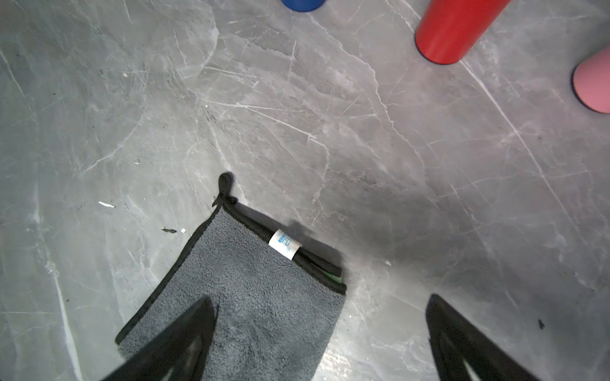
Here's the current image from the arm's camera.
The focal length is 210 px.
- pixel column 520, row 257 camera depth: 8.2 inches
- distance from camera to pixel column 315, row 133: 9.3 inches
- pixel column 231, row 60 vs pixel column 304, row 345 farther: Pixel column 231, row 60
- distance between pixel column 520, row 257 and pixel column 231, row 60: 14.4 inches
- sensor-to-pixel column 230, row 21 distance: 10.4 inches
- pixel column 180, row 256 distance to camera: 8.5 inches
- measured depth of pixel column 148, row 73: 10.0 inches
